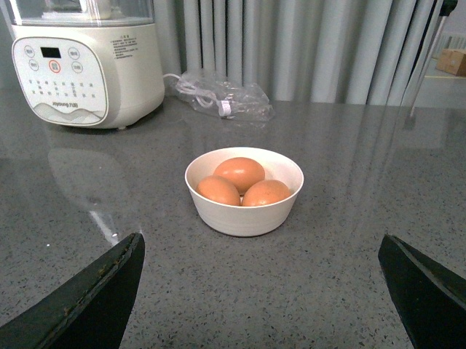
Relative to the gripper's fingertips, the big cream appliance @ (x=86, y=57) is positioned 22 centimeters to the left, 1 centimeter up and 37 centimeters forward.
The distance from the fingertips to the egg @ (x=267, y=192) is 17 centimeters.
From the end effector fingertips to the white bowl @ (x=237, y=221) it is 16 centimeters.
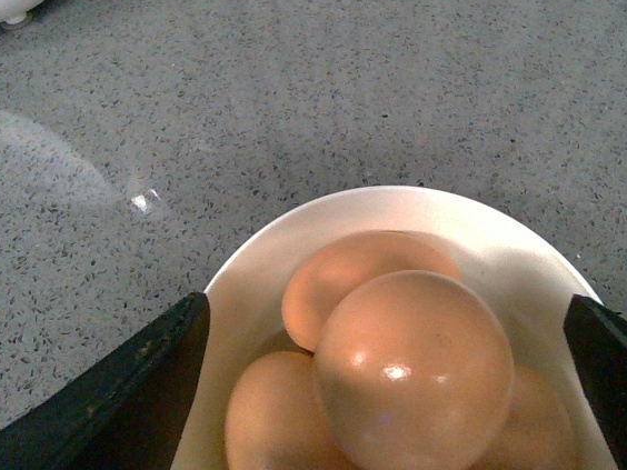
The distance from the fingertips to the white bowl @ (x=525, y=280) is 5 centimeters.
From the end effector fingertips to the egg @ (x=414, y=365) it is 2 centimeters.
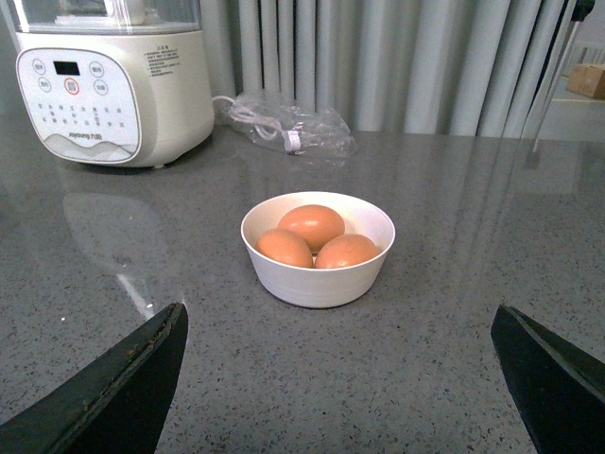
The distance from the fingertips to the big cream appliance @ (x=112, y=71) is 43 centimeters.
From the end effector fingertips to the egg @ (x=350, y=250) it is 17 centimeters.
